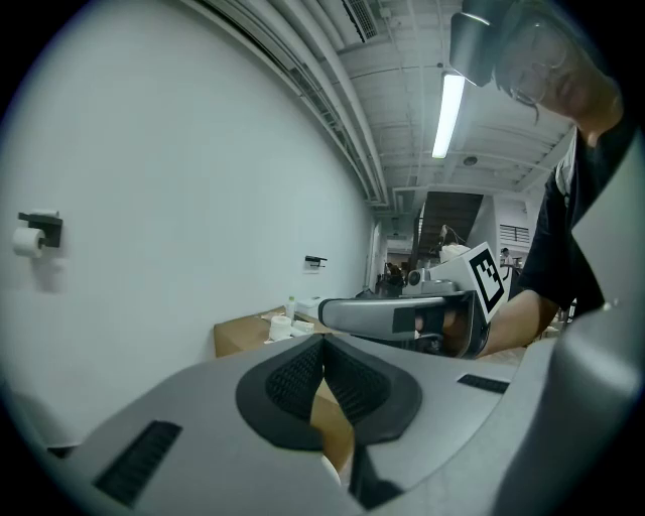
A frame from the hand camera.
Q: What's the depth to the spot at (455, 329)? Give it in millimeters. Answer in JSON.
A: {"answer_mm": 99}
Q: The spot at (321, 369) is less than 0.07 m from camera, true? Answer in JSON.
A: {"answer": false}
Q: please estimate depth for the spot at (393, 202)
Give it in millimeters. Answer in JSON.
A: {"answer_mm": 3394}
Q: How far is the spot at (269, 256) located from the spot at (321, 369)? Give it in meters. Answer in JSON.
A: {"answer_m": 1.015}
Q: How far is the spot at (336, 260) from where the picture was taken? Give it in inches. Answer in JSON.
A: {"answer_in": 82.3}
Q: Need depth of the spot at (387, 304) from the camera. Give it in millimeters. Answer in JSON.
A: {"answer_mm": 114}
